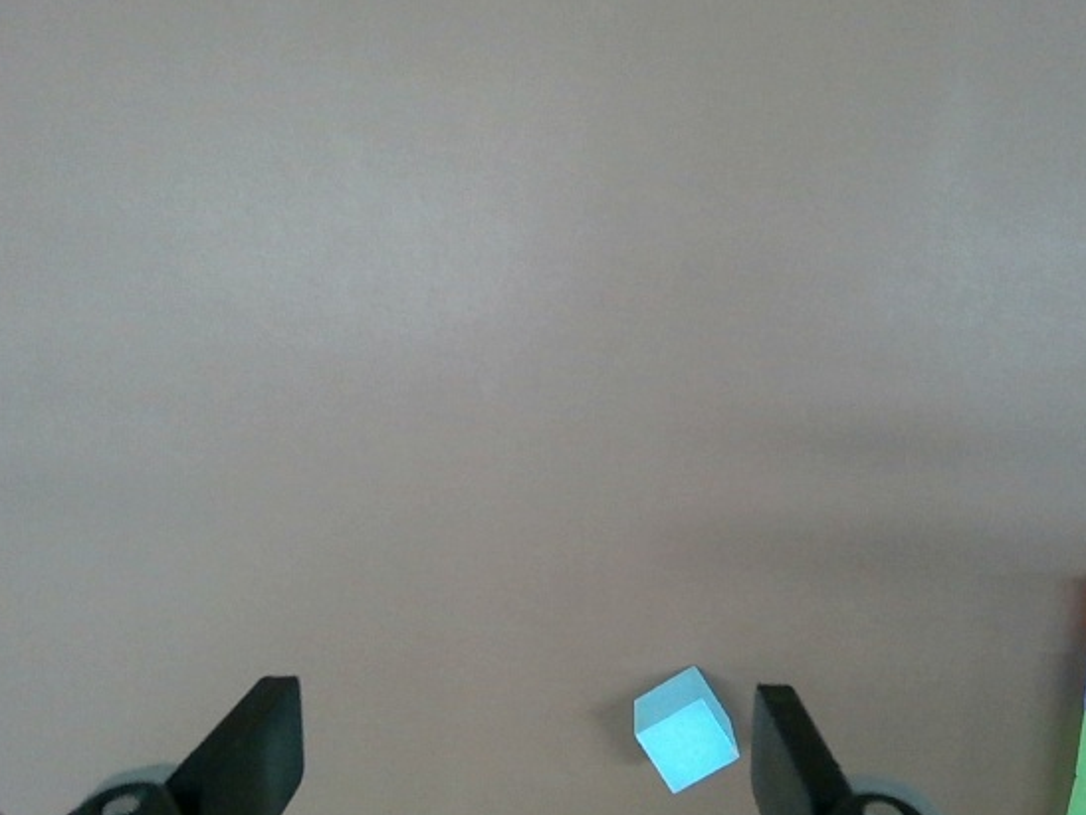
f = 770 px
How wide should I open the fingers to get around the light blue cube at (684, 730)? 7.1 centimetres
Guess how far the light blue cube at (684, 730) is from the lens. 59.8 centimetres
